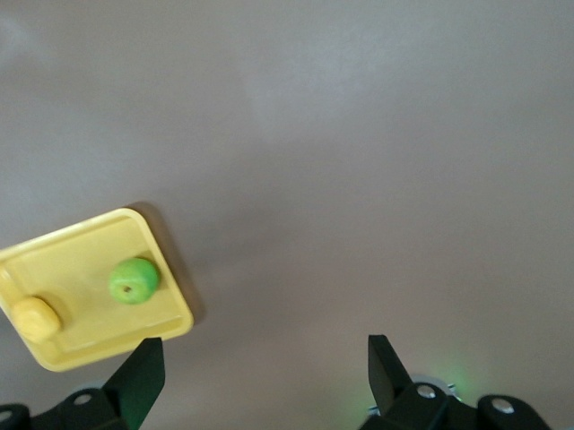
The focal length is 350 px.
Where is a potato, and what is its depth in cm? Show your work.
Location: (35, 318)
Endpoints: (21, 300), (47, 338)
Span in pixels = √((47 − 21)² + (338 − 300)²) = 46 px
Real span ≈ 8.8 cm
Distance from the camera = focal length × real span / span in pixels = 350 × 8.8 / 46 = 67.0 cm
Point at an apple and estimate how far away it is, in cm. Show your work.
Location: (134, 280)
Endpoints: (134, 258), (134, 305)
Span in pixels = 305 − 258 = 47 px
Real span ≈ 8.1 cm
Distance from the camera = focal length × real span / span in pixels = 350 × 8.1 / 47 = 60.3 cm
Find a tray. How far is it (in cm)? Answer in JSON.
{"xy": [85, 255], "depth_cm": 64.6}
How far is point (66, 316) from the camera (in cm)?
68.7
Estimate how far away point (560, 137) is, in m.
0.57
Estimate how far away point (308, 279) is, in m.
0.66
